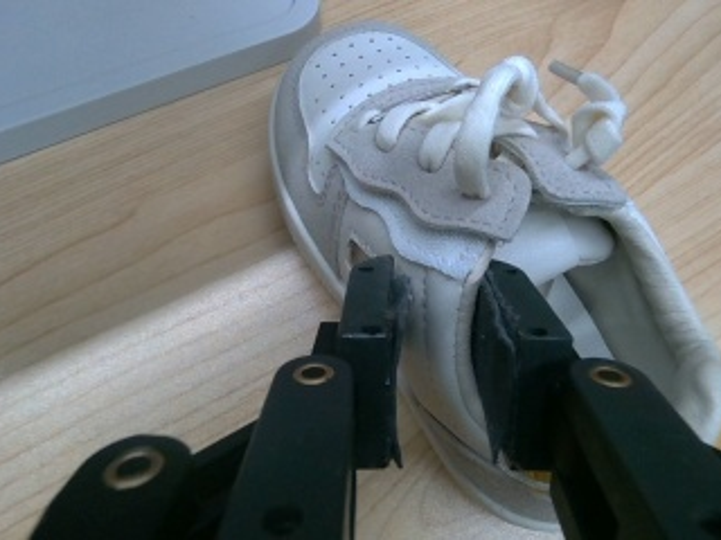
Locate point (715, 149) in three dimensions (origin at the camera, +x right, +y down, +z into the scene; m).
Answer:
(0.144, -0.049, 0.190)

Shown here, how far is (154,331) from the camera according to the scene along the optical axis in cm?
15.2

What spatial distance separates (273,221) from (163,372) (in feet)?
0.192

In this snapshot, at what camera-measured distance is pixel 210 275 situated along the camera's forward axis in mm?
159

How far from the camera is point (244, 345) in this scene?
152 millimetres

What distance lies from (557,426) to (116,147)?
0.549 feet

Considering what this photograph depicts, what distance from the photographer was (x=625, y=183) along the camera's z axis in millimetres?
181

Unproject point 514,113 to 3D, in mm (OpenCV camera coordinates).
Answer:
(28, -28, 87)

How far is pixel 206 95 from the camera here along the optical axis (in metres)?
0.184

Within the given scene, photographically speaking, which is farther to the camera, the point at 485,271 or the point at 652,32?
the point at 652,32

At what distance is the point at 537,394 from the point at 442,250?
2.9cm

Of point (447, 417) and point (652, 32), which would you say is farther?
point (652, 32)

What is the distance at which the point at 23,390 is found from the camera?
0.473 feet

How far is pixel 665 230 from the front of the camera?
0.175 m

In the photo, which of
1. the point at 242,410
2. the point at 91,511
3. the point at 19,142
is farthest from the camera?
the point at 19,142

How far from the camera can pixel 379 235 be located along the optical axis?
0.094m

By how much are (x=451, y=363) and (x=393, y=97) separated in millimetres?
61
